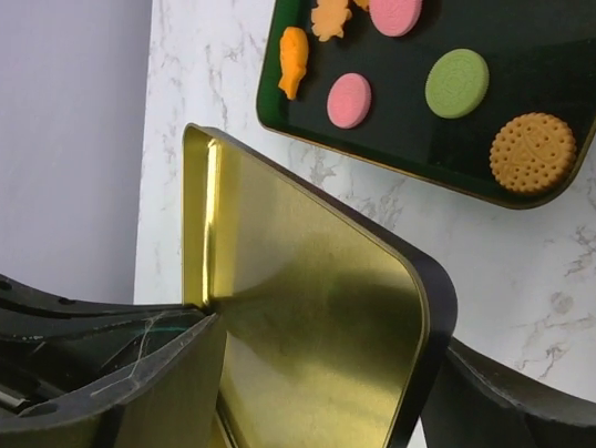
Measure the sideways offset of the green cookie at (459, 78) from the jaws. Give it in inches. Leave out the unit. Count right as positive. +3.8
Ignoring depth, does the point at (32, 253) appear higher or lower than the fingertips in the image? higher
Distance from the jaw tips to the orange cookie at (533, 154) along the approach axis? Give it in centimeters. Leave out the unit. 13.2
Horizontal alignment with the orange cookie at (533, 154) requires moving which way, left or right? right
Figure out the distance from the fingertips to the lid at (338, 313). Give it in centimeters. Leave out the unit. 1.1
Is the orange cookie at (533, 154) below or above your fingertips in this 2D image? above
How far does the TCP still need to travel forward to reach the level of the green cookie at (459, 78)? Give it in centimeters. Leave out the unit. 20.1
